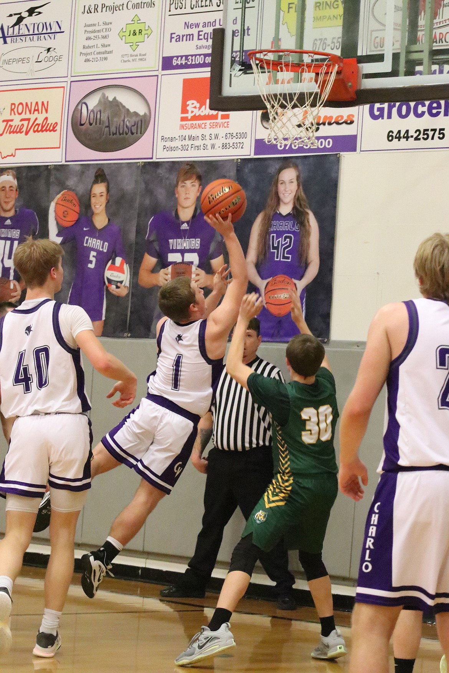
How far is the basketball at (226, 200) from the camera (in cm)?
1098.4
